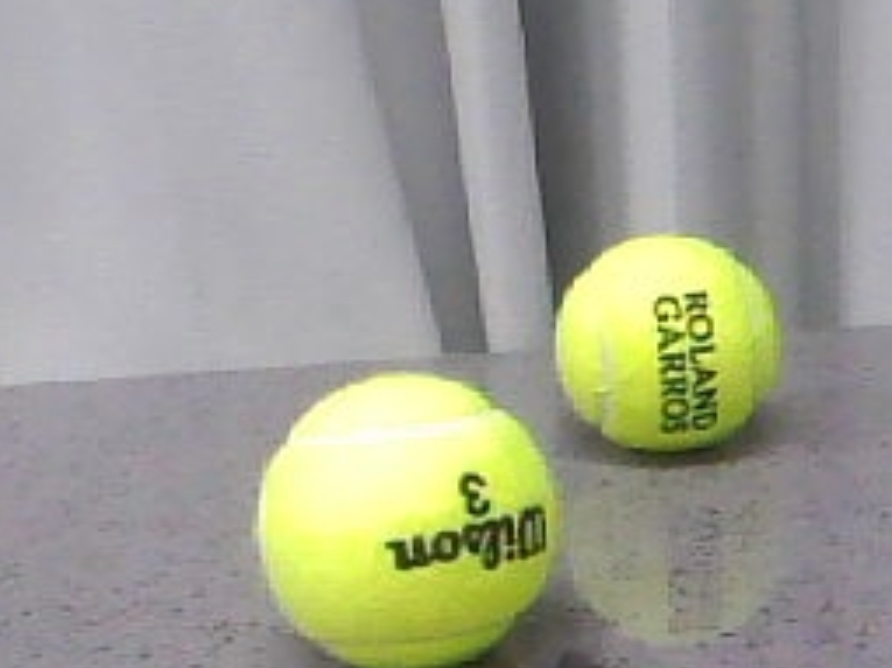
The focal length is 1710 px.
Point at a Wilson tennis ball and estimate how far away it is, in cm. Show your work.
Location: (414, 526)
Endpoints: (283, 436), (528, 611)
Span in pixels = sqrt((528 - 283)^2 + (611 - 436)^2) = 301 px
Physical span: about 6.7 cm
Distance = focal length * physical span / span in pixels = 1710 * 6.7 / 301 = 38.1 cm
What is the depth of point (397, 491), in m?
0.363
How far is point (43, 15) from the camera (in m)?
0.629
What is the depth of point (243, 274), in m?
0.661
